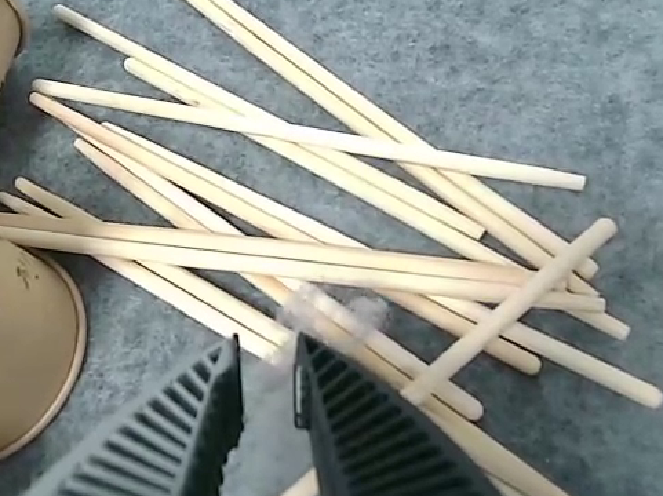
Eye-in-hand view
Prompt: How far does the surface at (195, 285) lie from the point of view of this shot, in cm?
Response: From the viewpoint of this photo, the surface at (195, 285) is 18.5 cm away.

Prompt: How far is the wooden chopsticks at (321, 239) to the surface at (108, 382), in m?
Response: The estimated distance from the surface at (108, 382) to the wooden chopsticks at (321, 239) is 0.077 m.

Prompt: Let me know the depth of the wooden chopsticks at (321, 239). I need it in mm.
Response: The camera is separated from the wooden chopsticks at (321, 239) by 191 mm.

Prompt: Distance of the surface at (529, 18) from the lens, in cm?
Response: The estimated depth of the surface at (529, 18) from the camera is 21.9 cm.

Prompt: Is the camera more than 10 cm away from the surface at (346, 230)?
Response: yes

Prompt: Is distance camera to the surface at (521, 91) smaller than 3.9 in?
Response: no

